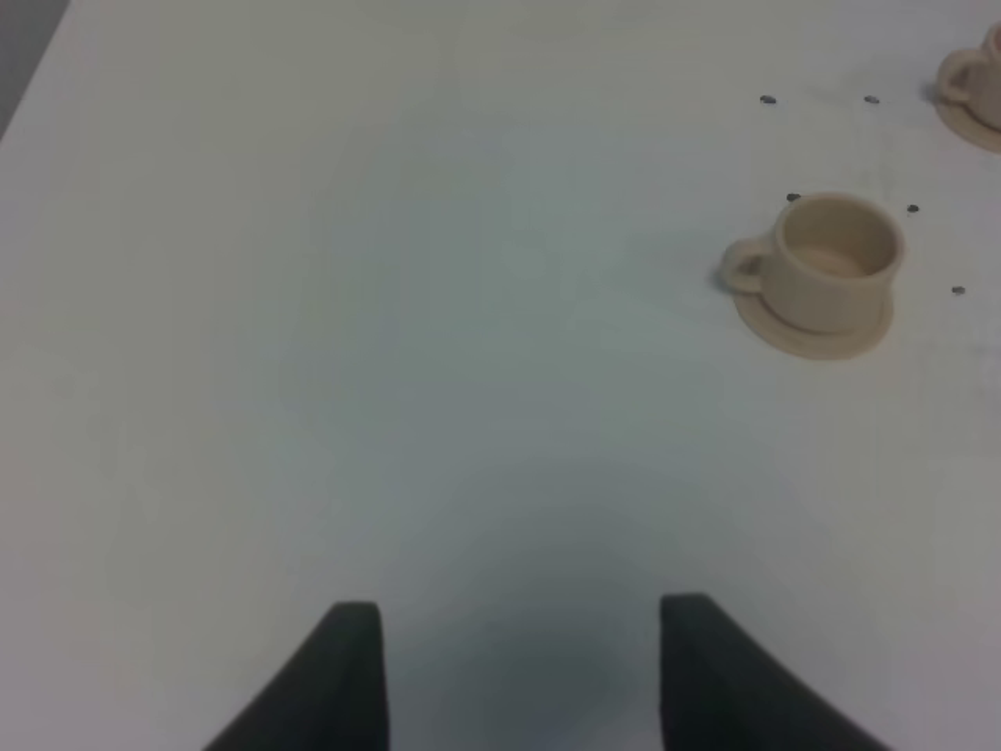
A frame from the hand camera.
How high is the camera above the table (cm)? 31.1 cm.
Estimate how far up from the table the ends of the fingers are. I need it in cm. 19.3 cm.
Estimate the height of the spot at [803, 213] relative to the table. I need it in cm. 3.3 cm.
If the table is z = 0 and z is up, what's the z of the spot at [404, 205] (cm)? 0.0 cm.
